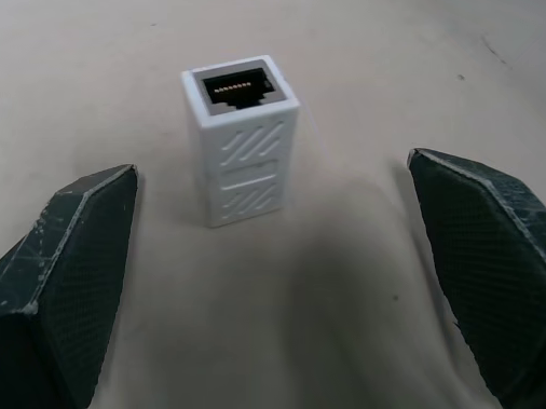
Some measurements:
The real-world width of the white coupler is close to 0.020 meters.
